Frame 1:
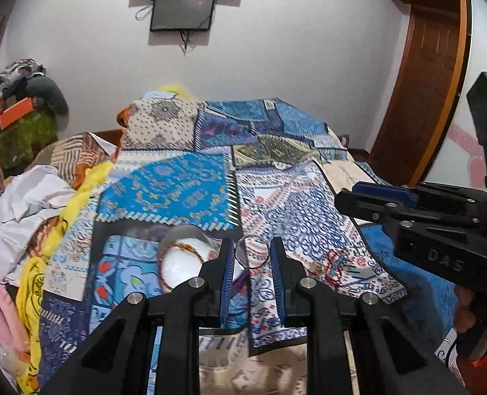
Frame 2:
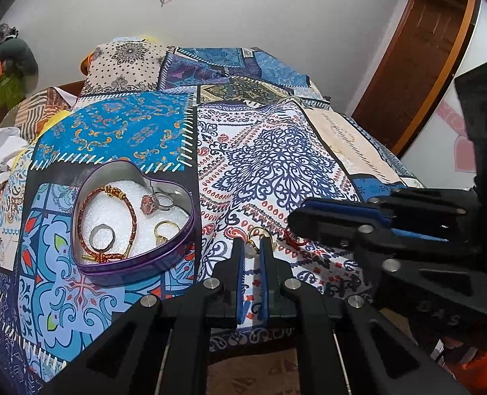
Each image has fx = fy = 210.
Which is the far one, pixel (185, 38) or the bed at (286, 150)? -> pixel (185, 38)
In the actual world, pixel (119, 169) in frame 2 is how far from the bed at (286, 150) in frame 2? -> ~0.159 metres
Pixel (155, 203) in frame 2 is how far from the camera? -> ~0.146 metres
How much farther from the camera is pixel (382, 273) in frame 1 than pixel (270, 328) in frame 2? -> 0.117 metres
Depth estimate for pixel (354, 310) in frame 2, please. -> ~0.058 metres
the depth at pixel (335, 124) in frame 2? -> ~0.364 metres
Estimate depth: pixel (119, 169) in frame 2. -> ~0.153 metres
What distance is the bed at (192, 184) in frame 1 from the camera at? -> ~0.335 metres
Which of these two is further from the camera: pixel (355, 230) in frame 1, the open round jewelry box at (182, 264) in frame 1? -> pixel (355, 230) in frame 1
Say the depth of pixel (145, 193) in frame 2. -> ~0.152 metres
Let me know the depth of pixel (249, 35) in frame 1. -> ~1.094 metres
